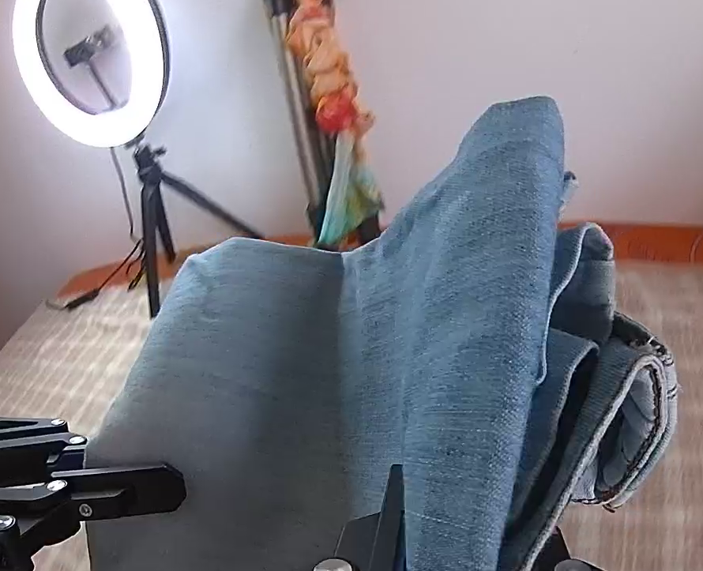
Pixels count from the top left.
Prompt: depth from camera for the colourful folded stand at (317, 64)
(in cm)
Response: 38.4

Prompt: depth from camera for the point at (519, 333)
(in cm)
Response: 8.4

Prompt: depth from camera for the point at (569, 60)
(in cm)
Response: 35.3

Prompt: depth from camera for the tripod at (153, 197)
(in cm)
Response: 53.0

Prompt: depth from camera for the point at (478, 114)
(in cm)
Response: 42.1

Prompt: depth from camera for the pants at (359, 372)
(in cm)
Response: 17.9

